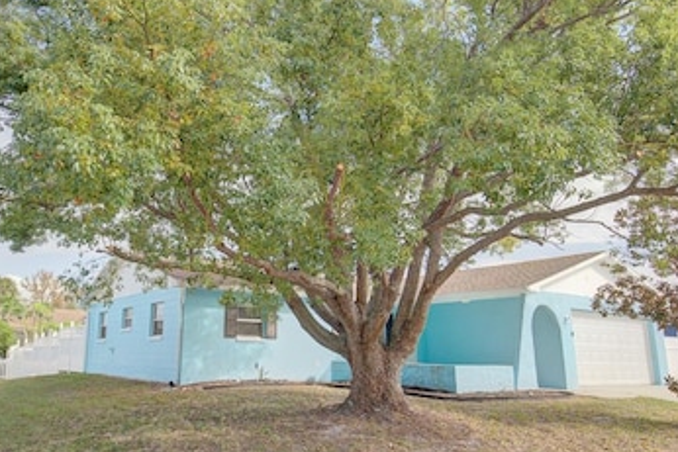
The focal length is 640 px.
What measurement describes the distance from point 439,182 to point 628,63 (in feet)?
10.8

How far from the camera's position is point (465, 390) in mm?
16435

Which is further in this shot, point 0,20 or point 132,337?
point 132,337

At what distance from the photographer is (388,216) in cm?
812

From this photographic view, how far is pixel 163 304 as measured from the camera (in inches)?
743

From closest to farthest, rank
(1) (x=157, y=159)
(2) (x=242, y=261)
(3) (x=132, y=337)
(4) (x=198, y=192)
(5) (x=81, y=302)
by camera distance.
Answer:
(1) (x=157, y=159), (4) (x=198, y=192), (2) (x=242, y=261), (5) (x=81, y=302), (3) (x=132, y=337)

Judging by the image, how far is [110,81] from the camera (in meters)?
6.27

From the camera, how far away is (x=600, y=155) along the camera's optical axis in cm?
728

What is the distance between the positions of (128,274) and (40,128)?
53.1ft

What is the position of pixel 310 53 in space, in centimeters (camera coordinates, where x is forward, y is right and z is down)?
(852, -41, -231)

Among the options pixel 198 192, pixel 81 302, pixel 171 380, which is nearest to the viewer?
pixel 198 192

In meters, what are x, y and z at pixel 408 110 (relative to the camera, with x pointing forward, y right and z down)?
(7.62, 0.78, -1.36)

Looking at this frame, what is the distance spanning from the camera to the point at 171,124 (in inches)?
256

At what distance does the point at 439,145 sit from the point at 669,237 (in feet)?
19.7

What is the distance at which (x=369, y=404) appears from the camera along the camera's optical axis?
36.4 feet

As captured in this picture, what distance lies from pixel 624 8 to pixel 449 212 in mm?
3929

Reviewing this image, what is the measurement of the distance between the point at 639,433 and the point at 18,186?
1086 centimetres

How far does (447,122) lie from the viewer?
8.17 metres

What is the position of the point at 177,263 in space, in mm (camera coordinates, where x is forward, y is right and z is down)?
(10618, -2791, 637)

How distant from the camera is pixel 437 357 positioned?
2128 cm

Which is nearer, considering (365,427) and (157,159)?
(157,159)

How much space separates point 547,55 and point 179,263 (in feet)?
20.9

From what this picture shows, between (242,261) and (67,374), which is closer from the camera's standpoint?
(242,261)
